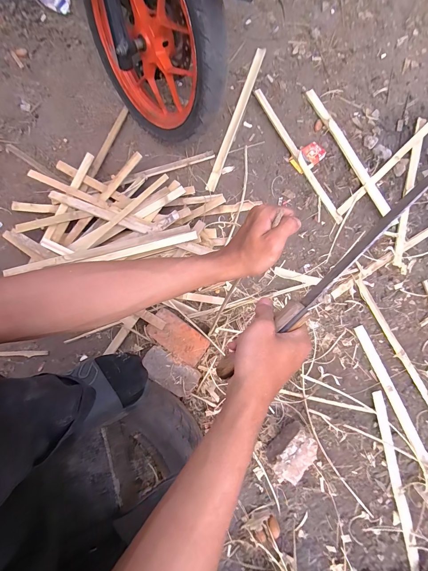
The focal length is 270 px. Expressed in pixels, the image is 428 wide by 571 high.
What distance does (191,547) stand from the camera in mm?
204

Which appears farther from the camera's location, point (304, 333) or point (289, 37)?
point (289, 37)

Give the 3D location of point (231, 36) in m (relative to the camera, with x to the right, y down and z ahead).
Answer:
(0.060, -0.870, 0.934)

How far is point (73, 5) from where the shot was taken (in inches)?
38.52

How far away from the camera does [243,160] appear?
34.64 inches

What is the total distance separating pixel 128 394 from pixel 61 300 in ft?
0.814

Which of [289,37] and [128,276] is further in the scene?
[289,37]

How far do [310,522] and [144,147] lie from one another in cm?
120.8

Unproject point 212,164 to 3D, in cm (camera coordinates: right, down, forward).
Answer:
(-0.5, -39.7, 87.4)

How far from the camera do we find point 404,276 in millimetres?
815

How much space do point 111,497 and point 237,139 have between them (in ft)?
3.252

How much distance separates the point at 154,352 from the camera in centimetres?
72.9

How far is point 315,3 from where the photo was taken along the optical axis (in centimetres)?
101.1

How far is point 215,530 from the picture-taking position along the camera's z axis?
8.36 inches

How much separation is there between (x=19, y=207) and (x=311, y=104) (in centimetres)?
102.2

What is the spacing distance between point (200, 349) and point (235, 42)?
106.1cm

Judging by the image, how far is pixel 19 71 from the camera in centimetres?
92.8

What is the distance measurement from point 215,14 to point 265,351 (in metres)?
0.655

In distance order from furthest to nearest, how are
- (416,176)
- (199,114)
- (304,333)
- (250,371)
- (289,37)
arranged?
1. (289,37)
2. (416,176)
3. (199,114)
4. (304,333)
5. (250,371)

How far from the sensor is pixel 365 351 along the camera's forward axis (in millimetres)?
779

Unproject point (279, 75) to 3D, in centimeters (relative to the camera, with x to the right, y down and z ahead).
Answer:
(23.0, -73.7, 94.0)

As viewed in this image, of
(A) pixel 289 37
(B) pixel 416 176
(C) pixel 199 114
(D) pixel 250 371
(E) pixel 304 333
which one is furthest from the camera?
(A) pixel 289 37

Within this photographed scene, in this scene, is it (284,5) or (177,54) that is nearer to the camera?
(177,54)
